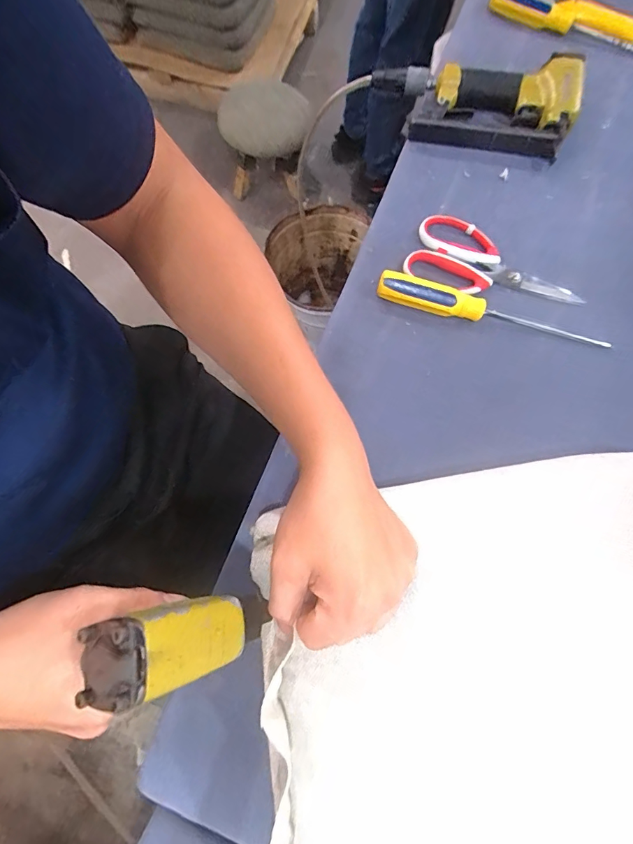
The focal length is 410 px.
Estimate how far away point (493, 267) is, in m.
0.454
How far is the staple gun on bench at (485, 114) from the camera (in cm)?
51.3
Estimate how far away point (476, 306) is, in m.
0.417
